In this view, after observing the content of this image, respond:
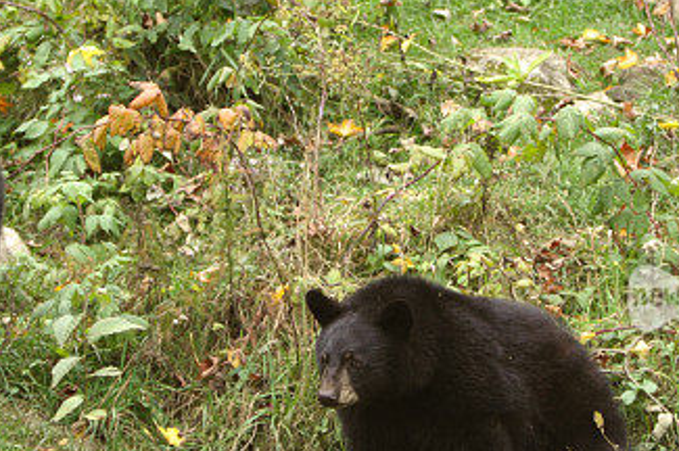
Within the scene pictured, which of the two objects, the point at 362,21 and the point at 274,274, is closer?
the point at 274,274

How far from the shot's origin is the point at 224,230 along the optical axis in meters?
15.6

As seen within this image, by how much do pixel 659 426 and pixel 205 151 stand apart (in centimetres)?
266

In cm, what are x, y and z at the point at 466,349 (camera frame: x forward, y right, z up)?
(1356, 51, -50)

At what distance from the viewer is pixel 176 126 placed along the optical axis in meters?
15.8

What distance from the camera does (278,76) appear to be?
1763 centimetres

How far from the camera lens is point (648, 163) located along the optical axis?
17306 millimetres

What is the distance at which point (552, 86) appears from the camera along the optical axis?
18179 mm

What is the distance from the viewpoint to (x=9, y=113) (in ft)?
60.5

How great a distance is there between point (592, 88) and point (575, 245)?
304cm

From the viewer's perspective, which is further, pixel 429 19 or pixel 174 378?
pixel 429 19

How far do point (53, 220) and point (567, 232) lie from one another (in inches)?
108

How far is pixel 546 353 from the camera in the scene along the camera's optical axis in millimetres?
14041

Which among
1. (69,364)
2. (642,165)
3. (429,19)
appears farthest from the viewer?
(429,19)

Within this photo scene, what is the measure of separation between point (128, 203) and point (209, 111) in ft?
5.56

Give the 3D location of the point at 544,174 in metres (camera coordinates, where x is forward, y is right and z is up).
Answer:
(17.23, 1.04, 0.26)

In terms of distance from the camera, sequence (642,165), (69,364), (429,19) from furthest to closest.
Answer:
(429,19)
(642,165)
(69,364)

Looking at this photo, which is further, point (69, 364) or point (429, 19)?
point (429, 19)

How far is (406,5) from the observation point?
20.7 meters

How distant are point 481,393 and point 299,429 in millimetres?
1247

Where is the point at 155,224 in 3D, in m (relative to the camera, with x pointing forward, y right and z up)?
(16.21, -0.88, 0.01)

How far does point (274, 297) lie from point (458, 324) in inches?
58.3

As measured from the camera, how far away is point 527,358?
14.0m
